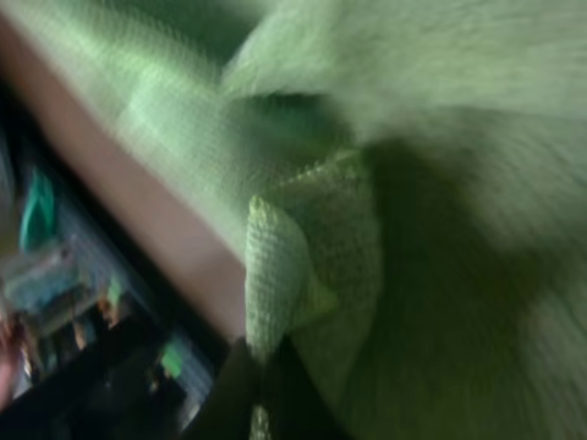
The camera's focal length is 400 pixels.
hand-frame displacement to the cloth near <443, 245>: Right 55 millimeters, up 16 millimeters, forward 31 millimeters
